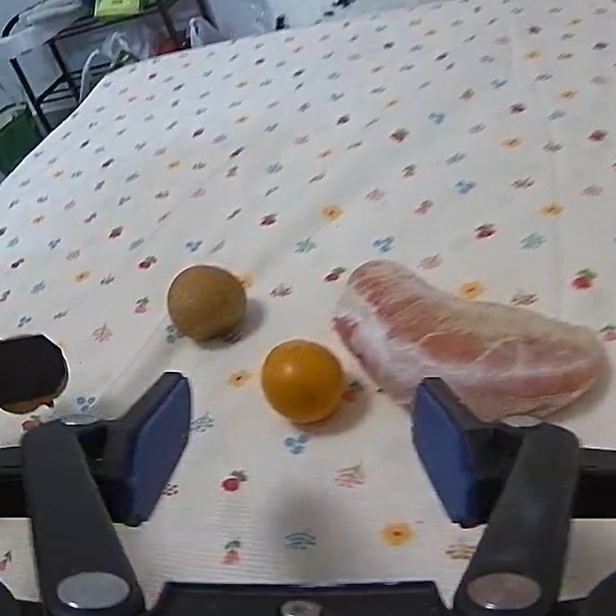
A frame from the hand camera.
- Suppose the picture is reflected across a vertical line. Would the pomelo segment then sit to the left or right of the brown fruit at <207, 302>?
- left
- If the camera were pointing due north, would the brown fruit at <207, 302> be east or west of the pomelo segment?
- west
